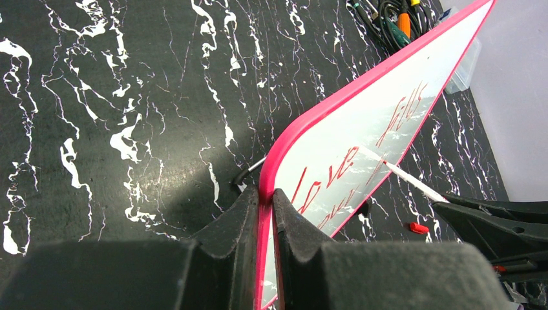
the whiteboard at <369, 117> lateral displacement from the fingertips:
0.07 m to the right.
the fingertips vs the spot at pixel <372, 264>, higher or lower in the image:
Higher.
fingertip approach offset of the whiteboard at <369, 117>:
0.07 m.
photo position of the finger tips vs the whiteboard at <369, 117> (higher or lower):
Lower.
